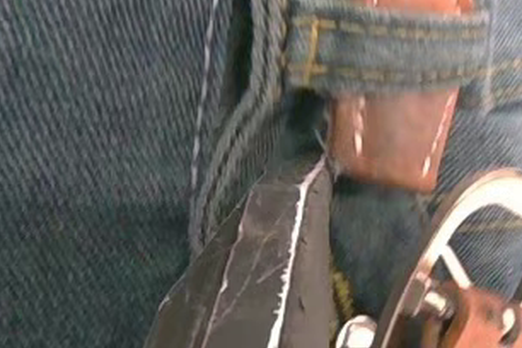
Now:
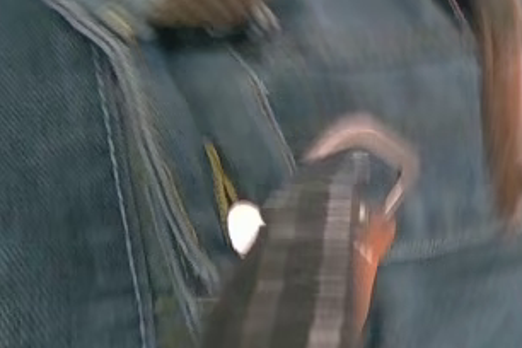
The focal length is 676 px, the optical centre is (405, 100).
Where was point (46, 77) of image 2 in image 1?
out of view
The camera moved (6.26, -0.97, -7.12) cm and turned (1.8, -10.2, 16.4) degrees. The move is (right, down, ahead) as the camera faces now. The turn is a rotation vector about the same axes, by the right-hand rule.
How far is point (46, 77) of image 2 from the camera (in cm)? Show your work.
In image 1: out of view, so can't triangulate
Estimated depth ≈ 17.8 cm
